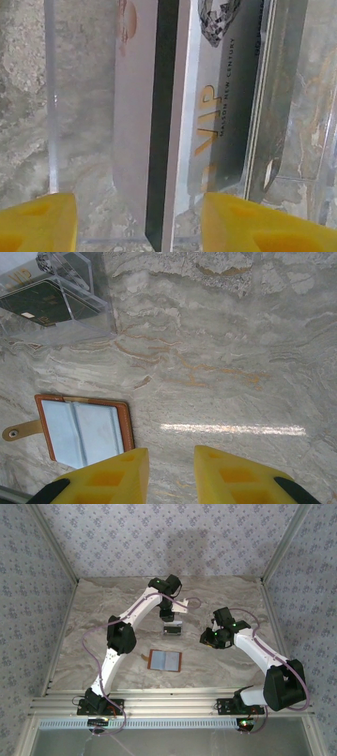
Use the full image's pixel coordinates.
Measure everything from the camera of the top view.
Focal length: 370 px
Question: The distance from the gripper fingertips to the credit cards at (204, 159) is what, in cm?
Answer: 5.3

Question: Sideways and up-down adjustment to point the claw at the dark card at (281, 84), in cm?
Answer: 5.1 to the right / 1.2 up

Question: What advance is still needed to bring the fingertips level with the whitish-pink card at (133, 122), in cm?
Answer: 5.2

Question: Sideways, where's the silvery VIP card at (215, 131) compared to the fingertips, in cm?
Answer: 2.9 to the right

